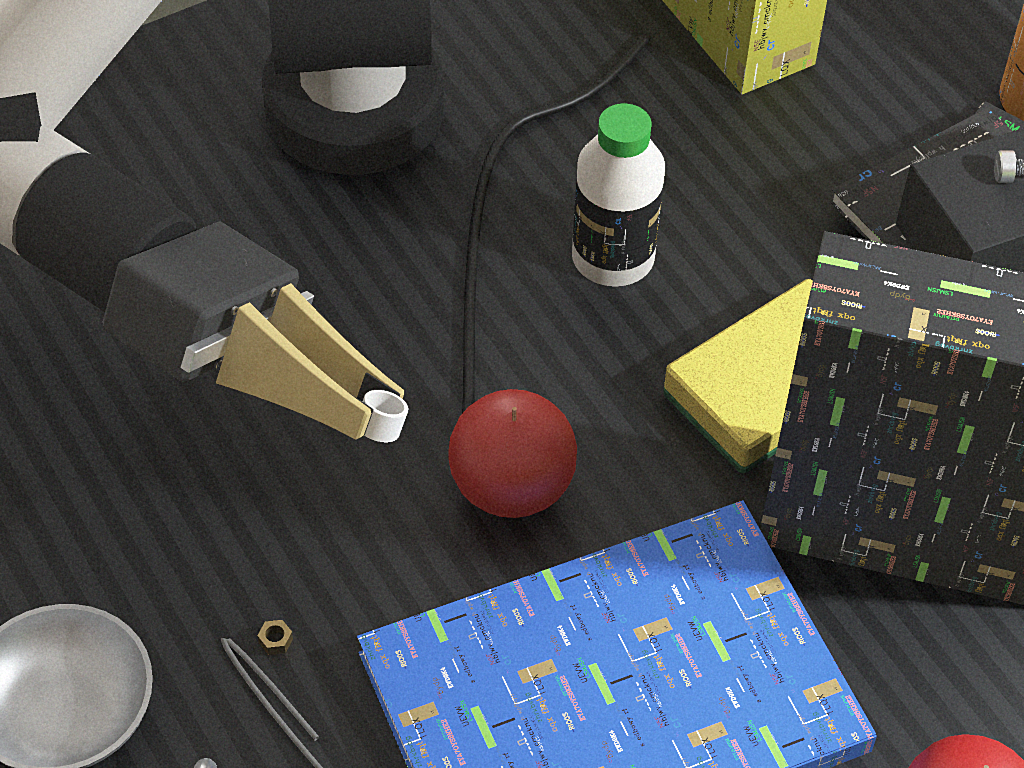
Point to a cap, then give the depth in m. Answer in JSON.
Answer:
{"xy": [385, 415], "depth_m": 1.109}

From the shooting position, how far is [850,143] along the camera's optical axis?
4.614ft

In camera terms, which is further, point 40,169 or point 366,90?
point 366,90

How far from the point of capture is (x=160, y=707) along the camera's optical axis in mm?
1160

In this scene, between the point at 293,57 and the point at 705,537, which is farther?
the point at 293,57

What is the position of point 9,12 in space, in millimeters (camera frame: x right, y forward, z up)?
(-269, 1175, 199)

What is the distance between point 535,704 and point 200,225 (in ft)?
1.30

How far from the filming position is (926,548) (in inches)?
46.76

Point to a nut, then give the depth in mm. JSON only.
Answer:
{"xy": [272, 629], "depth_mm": 1184}

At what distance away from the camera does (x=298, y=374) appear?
3.658ft

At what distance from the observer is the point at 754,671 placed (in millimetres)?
1159

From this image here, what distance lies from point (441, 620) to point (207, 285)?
218mm

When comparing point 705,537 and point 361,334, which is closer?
point 705,537

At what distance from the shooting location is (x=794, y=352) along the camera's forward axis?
4.176ft

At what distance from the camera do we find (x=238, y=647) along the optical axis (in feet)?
3.87

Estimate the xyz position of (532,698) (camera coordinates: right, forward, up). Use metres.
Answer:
(0.011, 1.147, -0.164)

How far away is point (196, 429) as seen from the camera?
1.27m

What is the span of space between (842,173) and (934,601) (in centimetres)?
31.3

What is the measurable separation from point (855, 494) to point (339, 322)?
1.100 feet
